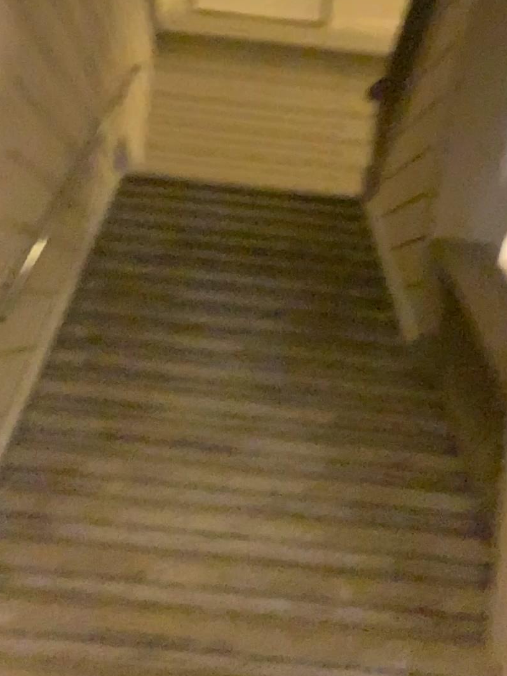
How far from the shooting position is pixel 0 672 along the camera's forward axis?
3844 mm

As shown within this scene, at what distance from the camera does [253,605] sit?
431cm

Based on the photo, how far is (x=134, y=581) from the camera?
173 inches

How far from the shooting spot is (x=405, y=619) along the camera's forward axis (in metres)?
4.31

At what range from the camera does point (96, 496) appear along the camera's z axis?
493 cm

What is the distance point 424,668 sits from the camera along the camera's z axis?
161 inches
